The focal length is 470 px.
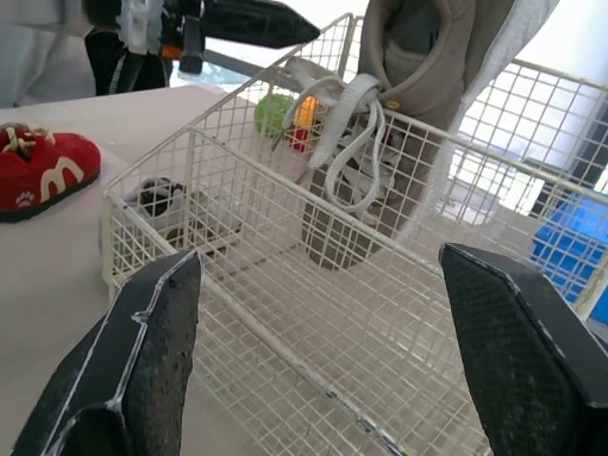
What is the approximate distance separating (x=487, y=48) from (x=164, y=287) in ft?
0.769

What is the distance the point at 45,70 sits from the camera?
764 mm

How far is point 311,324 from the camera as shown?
0.376 metres

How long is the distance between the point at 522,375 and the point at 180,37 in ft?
0.849

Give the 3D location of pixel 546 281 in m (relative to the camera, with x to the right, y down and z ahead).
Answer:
(0.040, 0.009, 0.078)

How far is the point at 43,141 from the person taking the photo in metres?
0.419

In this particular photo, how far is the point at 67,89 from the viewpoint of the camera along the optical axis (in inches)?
30.62

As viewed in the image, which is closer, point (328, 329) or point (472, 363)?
point (472, 363)

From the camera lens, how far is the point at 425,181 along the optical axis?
290 mm

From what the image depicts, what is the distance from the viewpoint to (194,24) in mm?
260

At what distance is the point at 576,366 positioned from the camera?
0.063 meters

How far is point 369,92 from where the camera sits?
263 mm

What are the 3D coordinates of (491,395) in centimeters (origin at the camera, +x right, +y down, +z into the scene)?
(3.1, 2.8, 8.0)

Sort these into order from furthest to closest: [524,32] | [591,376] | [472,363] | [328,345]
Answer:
[328,345] → [524,32] → [472,363] → [591,376]

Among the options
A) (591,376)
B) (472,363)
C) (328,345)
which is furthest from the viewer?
(328,345)

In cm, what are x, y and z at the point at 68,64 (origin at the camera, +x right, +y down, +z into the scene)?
(-40.9, -28.2, 77.2)

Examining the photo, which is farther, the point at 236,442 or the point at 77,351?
the point at 236,442

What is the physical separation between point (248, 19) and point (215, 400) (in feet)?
0.769

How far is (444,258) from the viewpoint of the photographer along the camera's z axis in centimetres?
10.4

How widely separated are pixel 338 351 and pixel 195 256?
27.8cm

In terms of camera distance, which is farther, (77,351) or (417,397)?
(417,397)

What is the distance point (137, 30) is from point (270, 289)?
23.1 centimetres

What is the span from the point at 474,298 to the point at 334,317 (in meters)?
0.308
